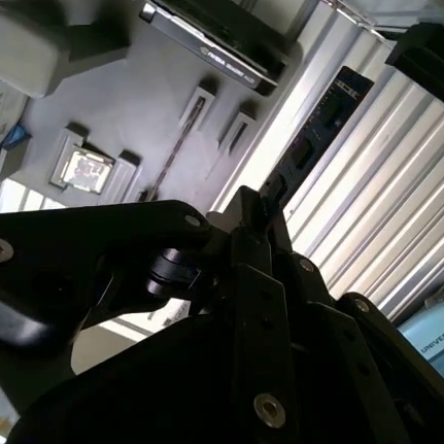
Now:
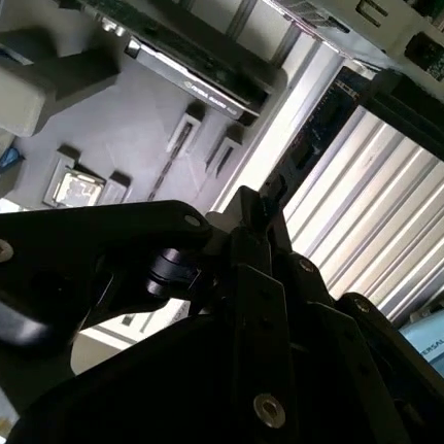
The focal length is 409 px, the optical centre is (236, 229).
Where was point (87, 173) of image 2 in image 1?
[95, 152]
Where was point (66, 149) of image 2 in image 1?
[74, 127]
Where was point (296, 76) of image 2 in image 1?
[311, 51]
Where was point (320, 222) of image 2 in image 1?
[334, 203]
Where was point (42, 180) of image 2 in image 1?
[50, 159]
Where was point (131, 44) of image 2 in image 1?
[146, 8]
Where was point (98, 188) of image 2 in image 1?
[107, 167]
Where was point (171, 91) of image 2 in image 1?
[184, 63]
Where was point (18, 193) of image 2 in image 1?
[24, 172]
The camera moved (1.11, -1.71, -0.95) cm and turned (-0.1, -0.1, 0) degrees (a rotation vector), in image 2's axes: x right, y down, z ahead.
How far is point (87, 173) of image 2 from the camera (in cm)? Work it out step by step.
Same point in image 1: (95, 152)
Lens distortion: small
Without the rotation = (95, 152) rotated by (0.1, 0.1, 0) degrees = (96, 151)
Disparity in y = 151 - 173 = -22 px
Pixels from centre = 151 - 229 = -78 px
Depth = (focal length × move down - pixels from centre × move ahead) / disparity = (409 × (-1.71) - (-78) × (-0.95)) / (-22) = (-699.39 - 74.1) / (-22) = -773.49 / (-22) = 35.2 cm
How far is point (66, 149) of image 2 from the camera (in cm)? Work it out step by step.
Same point in image 1: (74, 127)
Lens distortion: small
Without the rotation = (74, 127) rotated by (0.1, 0.1, 0) degrees = (75, 126)
Disparity in y = 126 - 149 = -23 px
Pixels from centre = 126 - 229 = -103 px
Depth = (focal length × move down - pixels from centre × move ahead) / disparity = (409 × (-1.71) - (-103) × (-0.95)) / (-23) = (-699.39 - 97.85) / (-23) = -797.24 / (-23) = 34.7 cm
